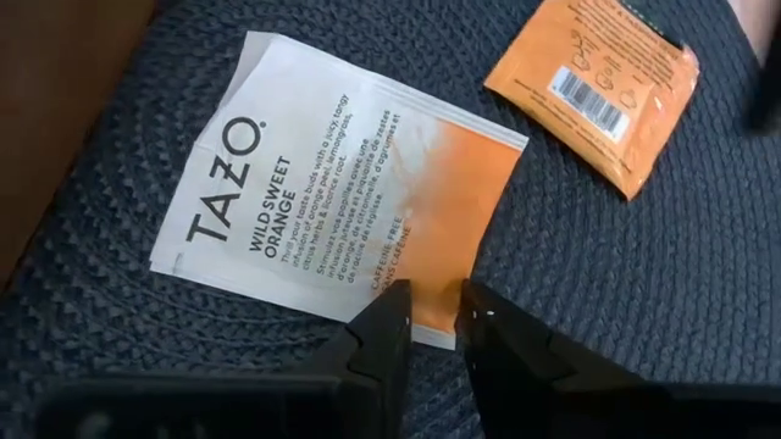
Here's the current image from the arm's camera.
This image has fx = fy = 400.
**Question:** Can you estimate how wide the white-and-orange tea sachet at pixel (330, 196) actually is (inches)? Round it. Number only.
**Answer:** 3

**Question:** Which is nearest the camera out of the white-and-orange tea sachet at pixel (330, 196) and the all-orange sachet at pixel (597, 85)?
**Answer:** white-and-orange tea sachet

